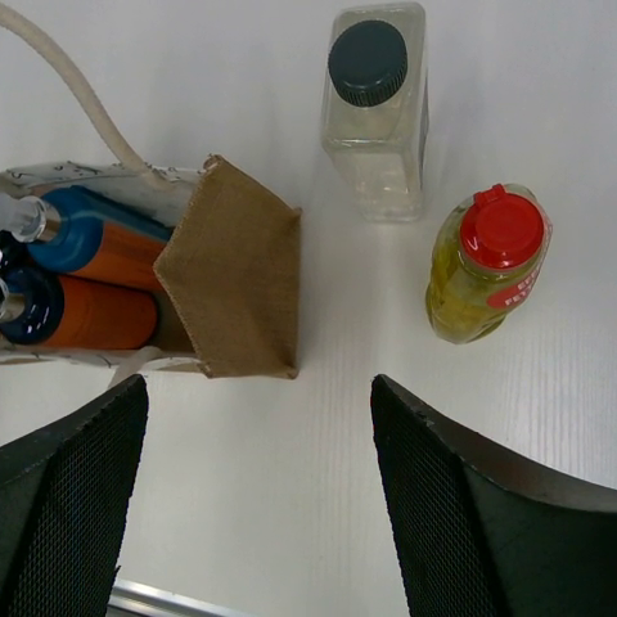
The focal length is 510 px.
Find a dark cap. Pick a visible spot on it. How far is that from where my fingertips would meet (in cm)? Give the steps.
Where the fingertips would meet: at (257, 381), depth ≈ 14.9 cm
Dark cap: at (368, 54), depth ≈ 22.7 cm
Ahead = object depth - fingertip depth = 22.7 - 14.9 = 7.8 cm
Right of the fingertips ≈ 4.8 cm
Down from the fingertips ≈ -13.8 cm
Straight-line distance = √(ahead² + right² + down²) = √(7.8² + 4.8² + (-13.8)²) = 16.6 cm
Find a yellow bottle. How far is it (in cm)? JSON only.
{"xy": [494, 238], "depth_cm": 18.3}
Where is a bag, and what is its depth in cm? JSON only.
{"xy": [228, 327], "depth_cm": 33.1}
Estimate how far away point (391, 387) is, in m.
0.131
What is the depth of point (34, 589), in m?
0.076
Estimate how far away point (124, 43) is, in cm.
48.5
